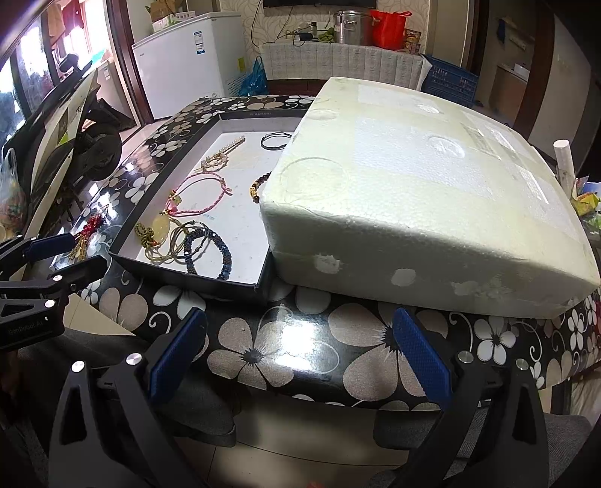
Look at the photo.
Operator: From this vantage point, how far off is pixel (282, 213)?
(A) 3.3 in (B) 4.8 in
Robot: B
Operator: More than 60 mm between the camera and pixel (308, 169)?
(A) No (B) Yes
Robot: B
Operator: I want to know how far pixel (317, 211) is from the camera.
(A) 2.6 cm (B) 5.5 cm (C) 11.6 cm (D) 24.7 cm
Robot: C
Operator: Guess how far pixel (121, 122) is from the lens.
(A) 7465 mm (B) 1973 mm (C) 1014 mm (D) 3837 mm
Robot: C
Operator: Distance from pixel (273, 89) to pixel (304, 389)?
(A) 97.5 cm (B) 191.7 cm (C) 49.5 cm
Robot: B
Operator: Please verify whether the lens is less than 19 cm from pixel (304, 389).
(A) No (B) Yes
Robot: B
